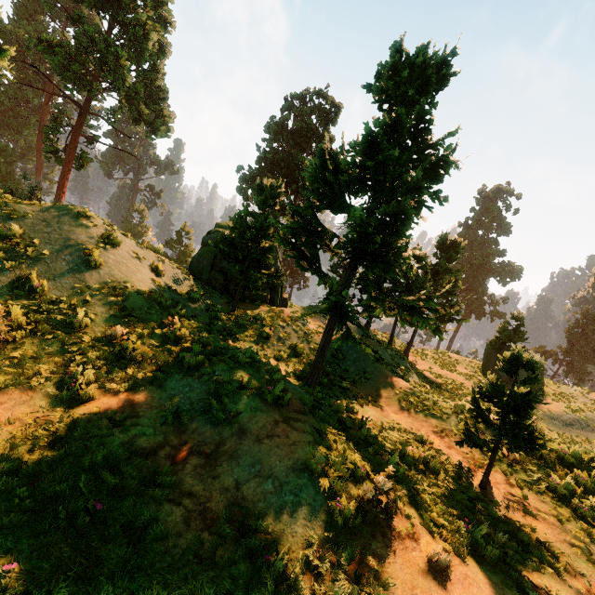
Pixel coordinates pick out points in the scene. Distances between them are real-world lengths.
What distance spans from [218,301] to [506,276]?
198 feet

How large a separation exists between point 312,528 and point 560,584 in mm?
4668

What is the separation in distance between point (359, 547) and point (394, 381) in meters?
8.62

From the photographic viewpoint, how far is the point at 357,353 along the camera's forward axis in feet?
45.9

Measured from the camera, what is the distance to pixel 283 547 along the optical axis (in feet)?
14.0

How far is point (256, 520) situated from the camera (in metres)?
4.51

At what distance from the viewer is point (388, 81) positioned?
26.7ft

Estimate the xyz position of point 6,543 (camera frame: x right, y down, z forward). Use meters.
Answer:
(-3.32, 2.81, 3.40)

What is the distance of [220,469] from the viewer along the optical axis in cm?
512

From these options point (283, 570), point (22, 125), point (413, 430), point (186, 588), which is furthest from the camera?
point (22, 125)

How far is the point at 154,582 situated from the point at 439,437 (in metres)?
8.83

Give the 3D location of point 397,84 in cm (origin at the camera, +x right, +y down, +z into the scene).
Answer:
(263, -561, 782)

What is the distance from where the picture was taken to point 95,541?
3609 millimetres

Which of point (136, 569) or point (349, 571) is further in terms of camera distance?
point (349, 571)

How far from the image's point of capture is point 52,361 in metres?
6.35

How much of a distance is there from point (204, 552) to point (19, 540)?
2118 mm

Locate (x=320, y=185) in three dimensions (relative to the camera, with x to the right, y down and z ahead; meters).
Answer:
(0.67, -3.29, 8.74)

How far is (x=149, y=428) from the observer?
574 cm

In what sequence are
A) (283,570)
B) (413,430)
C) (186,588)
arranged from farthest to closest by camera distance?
1. (413,430)
2. (283,570)
3. (186,588)

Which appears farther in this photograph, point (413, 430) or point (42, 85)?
point (42, 85)

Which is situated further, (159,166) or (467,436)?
(159,166)

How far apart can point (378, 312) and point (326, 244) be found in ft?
12.2

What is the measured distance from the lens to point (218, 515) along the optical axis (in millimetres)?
4461
